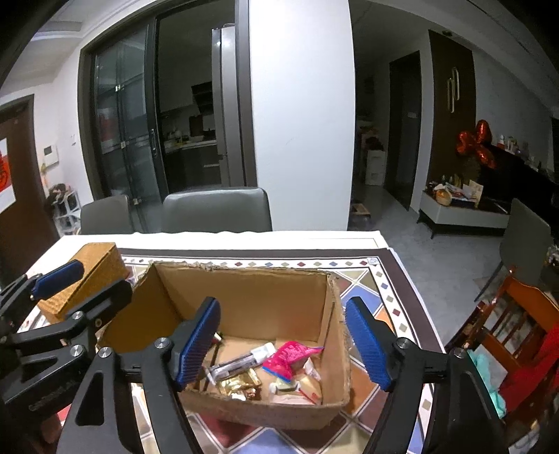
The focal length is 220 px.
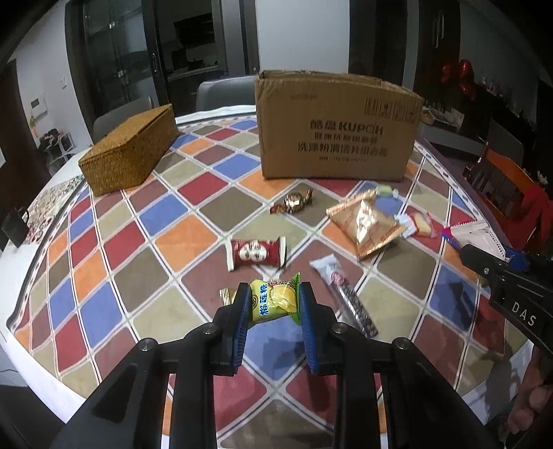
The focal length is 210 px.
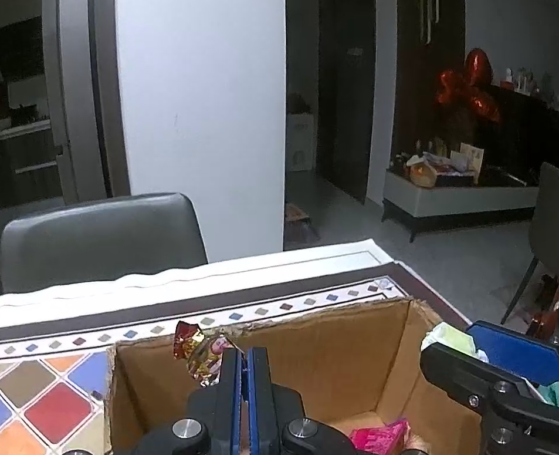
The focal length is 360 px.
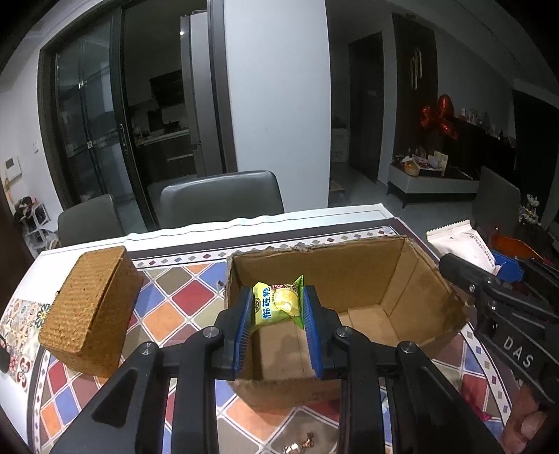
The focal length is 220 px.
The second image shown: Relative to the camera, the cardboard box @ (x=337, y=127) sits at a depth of 238 mm.
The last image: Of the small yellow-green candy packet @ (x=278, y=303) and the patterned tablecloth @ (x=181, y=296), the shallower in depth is the small yellow-green candy packet.
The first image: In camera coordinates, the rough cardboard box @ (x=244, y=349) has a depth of 290 mm.
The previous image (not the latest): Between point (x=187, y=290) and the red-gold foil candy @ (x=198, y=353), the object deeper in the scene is point (x=187, y=290).
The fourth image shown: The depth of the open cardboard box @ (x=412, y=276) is 237 mm.
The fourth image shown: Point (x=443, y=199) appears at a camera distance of 2114 mm.
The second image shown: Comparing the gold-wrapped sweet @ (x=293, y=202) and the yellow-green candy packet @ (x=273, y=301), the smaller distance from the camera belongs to the yellow-green candy packet.
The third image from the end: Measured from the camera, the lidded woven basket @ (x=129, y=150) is 290 mm away.
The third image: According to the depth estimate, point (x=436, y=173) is 2119 mm from the camera.
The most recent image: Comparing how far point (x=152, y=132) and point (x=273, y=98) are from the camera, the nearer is point (x=273, y=98).
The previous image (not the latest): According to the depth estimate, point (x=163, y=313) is 464 mm from the camera.
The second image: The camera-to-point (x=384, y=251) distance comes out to 217 mm.
